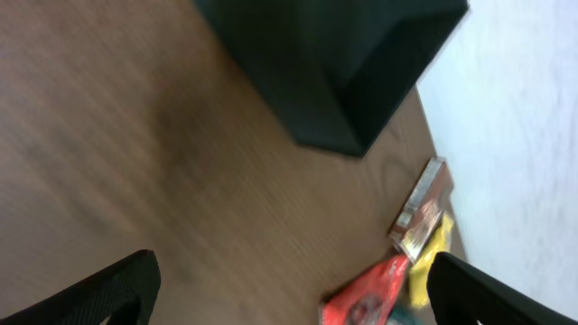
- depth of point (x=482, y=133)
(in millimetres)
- 434 millimetres
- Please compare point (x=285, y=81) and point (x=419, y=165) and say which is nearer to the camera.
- point (x=285, y=81)
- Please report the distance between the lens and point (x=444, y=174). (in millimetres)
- 454 millimetres
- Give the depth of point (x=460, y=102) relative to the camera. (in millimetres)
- 422 millimetres
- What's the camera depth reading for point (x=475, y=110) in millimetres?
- 416 millimetres
